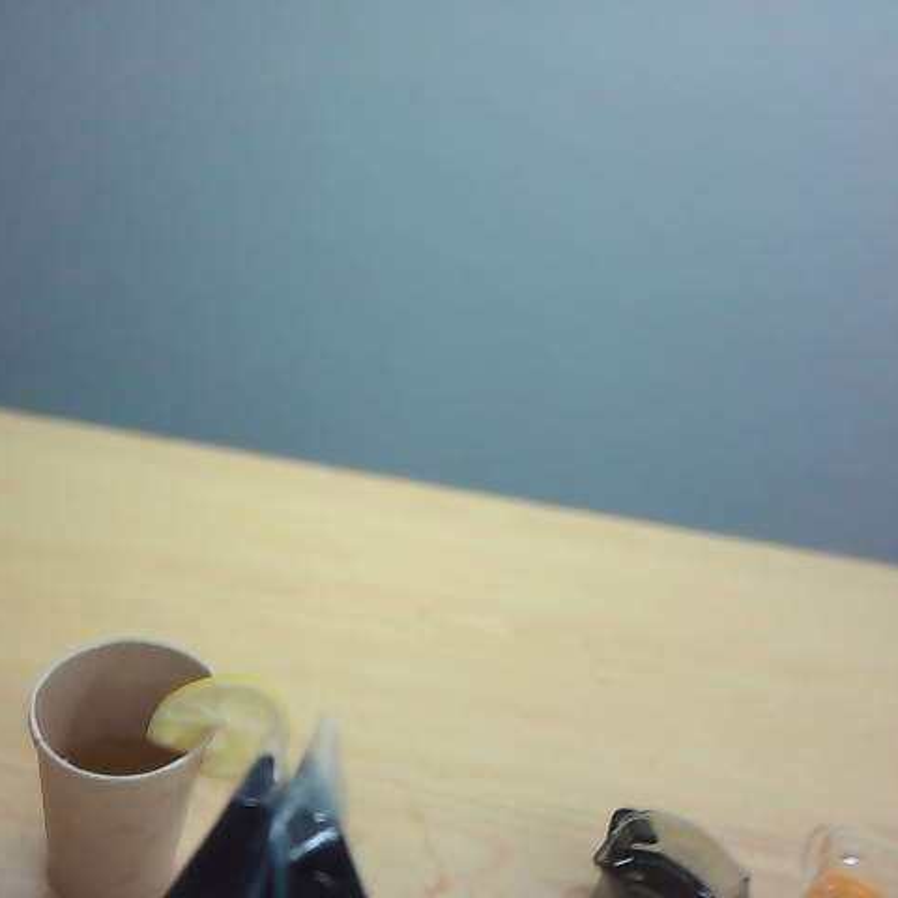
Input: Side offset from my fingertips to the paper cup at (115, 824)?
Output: Left by 8.6 centimetres
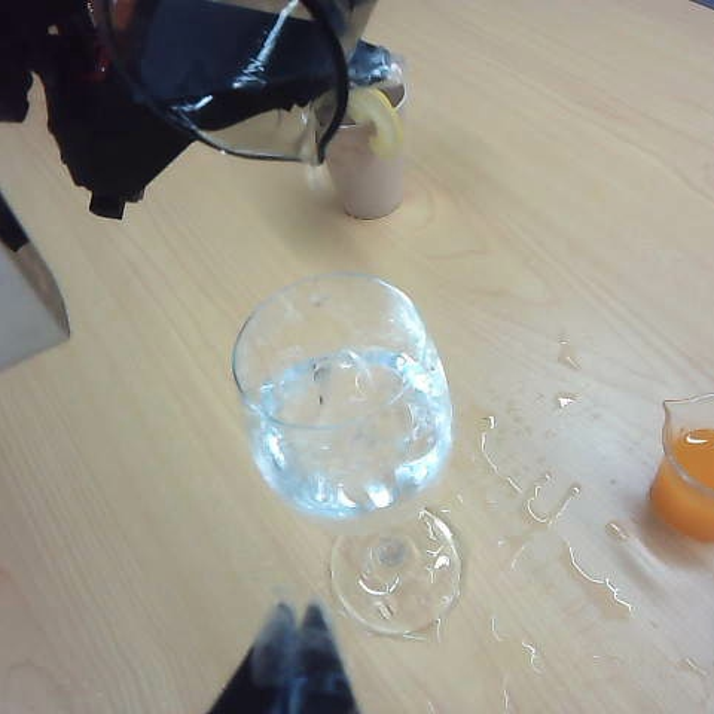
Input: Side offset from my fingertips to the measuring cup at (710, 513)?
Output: Right by 17.6 centimetres
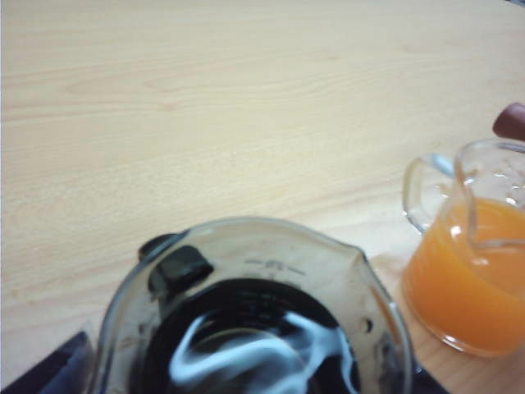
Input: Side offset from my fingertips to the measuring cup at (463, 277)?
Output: Right by 7.3 centimetres
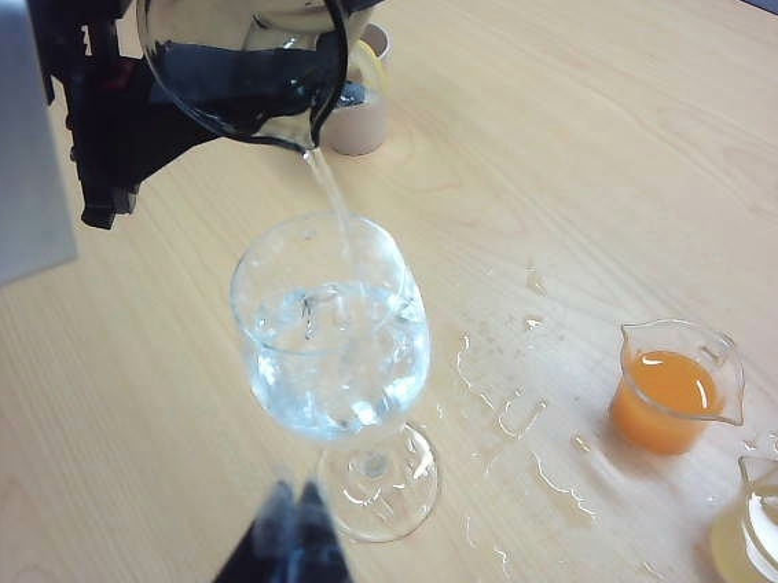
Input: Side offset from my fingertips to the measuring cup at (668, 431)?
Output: Right by 17.4 centimetres
